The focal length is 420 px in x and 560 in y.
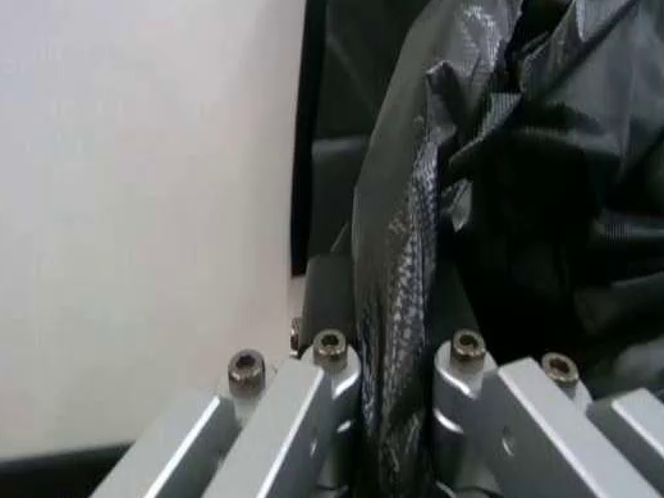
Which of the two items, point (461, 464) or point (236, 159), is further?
point (236, 159)

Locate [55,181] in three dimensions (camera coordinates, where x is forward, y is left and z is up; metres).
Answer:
(0.340, 0.227, 0.042)

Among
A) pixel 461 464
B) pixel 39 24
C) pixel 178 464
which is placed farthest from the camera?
pixel 39 24

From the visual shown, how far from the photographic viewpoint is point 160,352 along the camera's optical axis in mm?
415

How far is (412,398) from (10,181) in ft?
1.212

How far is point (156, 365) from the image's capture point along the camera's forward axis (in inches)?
16.44

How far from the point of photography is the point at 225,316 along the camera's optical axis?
423 mm

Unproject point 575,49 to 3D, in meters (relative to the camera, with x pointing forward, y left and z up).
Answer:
(0.143, -0.086, 0.053)

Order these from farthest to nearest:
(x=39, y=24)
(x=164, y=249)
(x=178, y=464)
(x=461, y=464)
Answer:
(x=164, y=249) → (x=39, y=24) → (x=461, y=464) → (x=178, y=464)

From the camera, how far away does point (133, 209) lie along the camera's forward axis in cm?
36.5

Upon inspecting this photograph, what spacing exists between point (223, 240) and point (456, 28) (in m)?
0.317

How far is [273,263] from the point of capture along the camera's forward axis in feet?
1.377

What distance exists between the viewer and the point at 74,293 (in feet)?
1.221

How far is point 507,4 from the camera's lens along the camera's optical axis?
0.121 meters

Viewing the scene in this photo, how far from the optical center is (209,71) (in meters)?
0.348

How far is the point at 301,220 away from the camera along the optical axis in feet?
1.296

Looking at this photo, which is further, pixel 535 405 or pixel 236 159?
pixel 236 159

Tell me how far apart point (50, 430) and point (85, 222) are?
17.1 cm

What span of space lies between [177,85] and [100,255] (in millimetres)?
133

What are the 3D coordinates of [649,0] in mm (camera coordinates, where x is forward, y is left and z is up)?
(156, -122, 71)

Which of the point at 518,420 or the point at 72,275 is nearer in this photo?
the point at 518,420

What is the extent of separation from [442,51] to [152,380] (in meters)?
0.400
